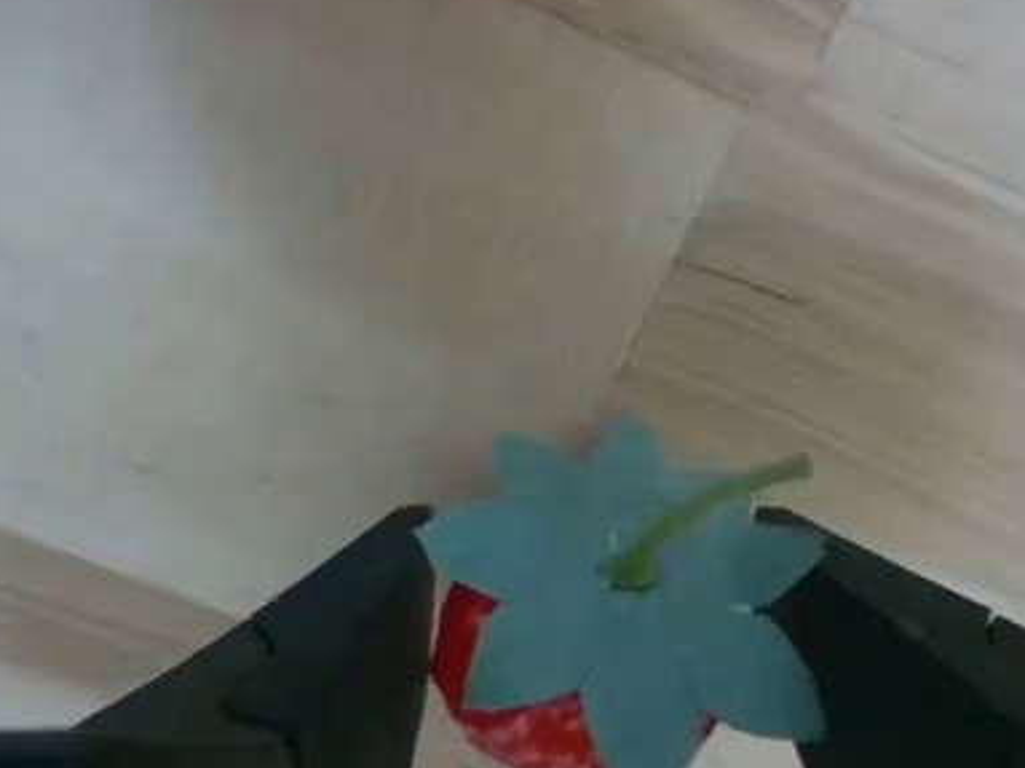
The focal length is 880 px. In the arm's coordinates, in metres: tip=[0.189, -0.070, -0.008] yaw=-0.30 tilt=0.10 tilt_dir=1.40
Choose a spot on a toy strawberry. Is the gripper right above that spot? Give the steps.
Toy strawberry: at (608, 643)
Going straight down, the gripper lands at: (614, 543)
Gap right in the image: about -0.002 m
Gap up in the image: about -0.004 m
Image right, in the arm's axes = (cos(yaw), sin(yaw)) = (cos(-0.30), sin(-0.30)) = (0.955, -0.296)
Image up, in the arm's axes = (-sin(yaw), cos(yaw)) = (0.296, 0.955)
Move = gap right * image right + gap up * image up = -0.002 * (0.955, -0.296) + (-0.004) * (0.296, 0.955) = (-0.003, -0.003) m
Target = tip + move = (0.189, -0.070) + (-0.003, -0.003) = (0.186, -0.073) m
Distance to move = sqrt((-0.003)^2 + (-0.003)^2) = 0.004 m
Lined up (within 0.02 m)? 0.004 < 0.02, so yes
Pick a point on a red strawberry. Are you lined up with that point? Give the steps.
Red strawberry: at (531, 737)
Going straight down, the gripper lands at: (614, 543)
Gap right in the image: about -0.010 m
Gap up in the image: about -0.016 m
Image right, in the arm's axes = (cos(yaw), sin(yaw)) = (cos(-0.30), sin(-0.30)) = (0.955, -0.296)
Image up, in the arm's axes = (-sin(yaw), cos(yaw)) = (0.296, 0.955)
Move = gap right * image right + gap up * image up = -0.010 * (0.955, -0.296) + (-0.016) * (0.296, 0.955) = (-0.014, -0.012) m
Target = tip + move = (0.189, -0.070) + (-0.014, -0.012) = (0.175, -0.082) m
Distance to move = sqrt((-0.014)^2 + (-0.012)^2) = 0.018 m
Lined up (within 0.02 m)? 0.018 < 0.02, so yes
